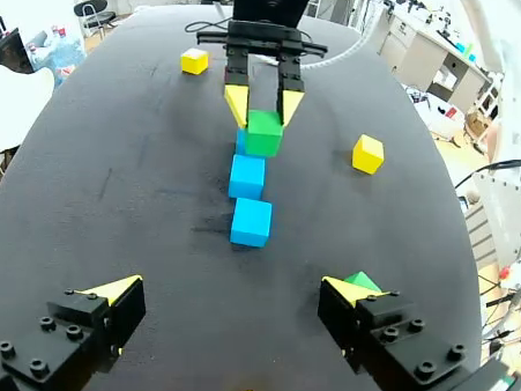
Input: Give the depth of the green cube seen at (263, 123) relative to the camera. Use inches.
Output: 8.1 in.
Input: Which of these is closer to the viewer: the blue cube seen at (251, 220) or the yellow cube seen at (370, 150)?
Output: The blue cube.
